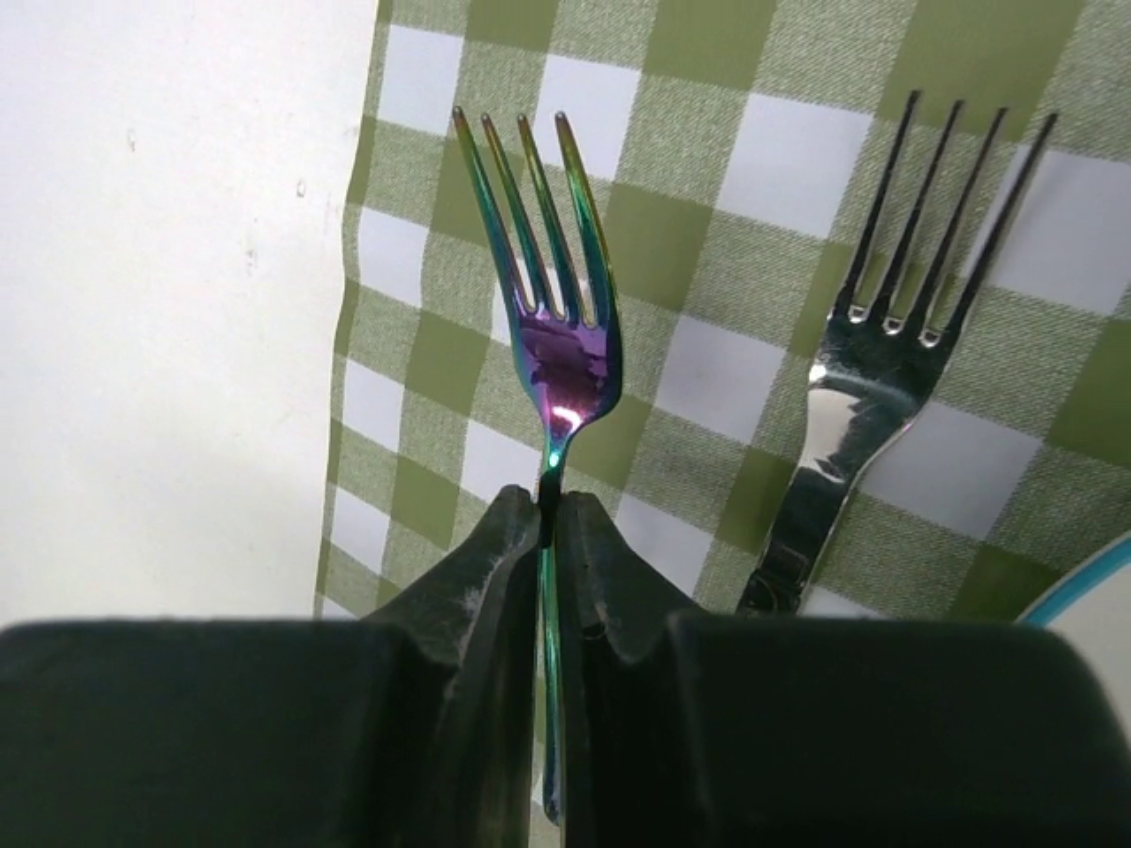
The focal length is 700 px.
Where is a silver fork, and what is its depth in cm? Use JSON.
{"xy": [877, 370], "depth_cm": 13.9}
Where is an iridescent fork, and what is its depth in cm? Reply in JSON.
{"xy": [562, 343], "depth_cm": 12.8}
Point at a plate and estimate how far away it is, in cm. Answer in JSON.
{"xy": [1085, 608], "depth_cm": 12.0}
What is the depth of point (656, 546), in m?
0.176
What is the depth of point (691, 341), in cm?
15.9
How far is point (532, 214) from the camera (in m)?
0.173
